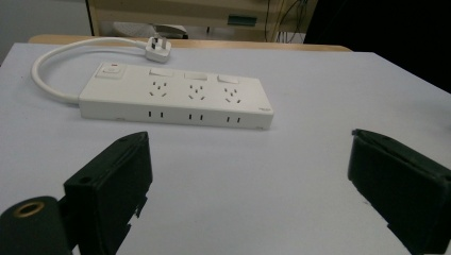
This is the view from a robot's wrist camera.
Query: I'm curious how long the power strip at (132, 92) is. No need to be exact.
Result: 8 in.
